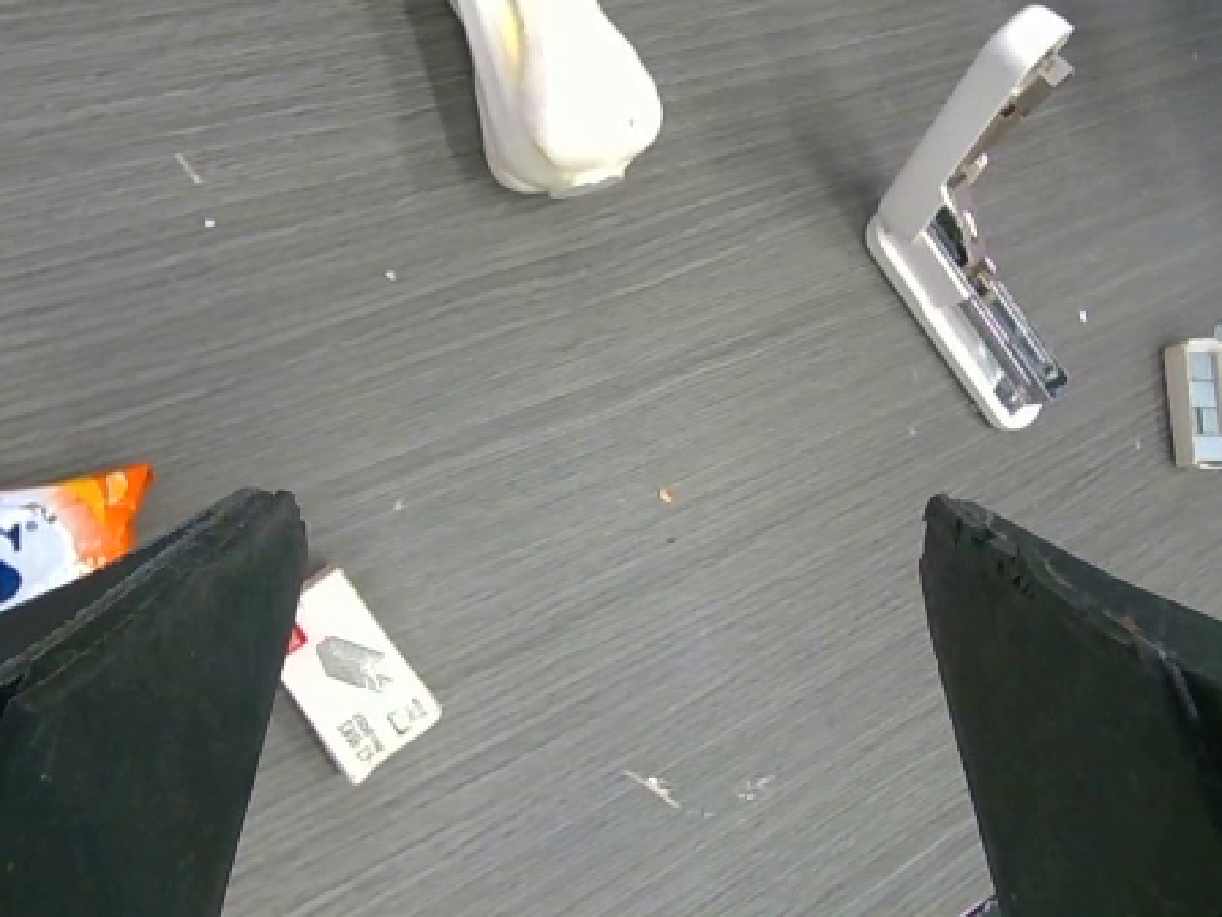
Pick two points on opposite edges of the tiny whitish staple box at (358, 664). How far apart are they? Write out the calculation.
Physical span ≈ 3.0 cm
Edge pixels: (300, 707), (390, 641)
Apparent span = √((390 - 300)² + (707 - 641)²) = 112 px
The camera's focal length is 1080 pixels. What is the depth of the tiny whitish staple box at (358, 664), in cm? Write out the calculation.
Distance = focal length · physical span / apparent span = 1080 · 3.0 / 112 = 28.9 cm
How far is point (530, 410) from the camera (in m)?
0.356
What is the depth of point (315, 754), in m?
0.311
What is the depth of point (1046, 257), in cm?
47.0
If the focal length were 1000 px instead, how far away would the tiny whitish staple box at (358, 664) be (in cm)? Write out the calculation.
Distance = focal length · physical span / apparent span = 1000 · 3.0 / 112 = 26.8 cm
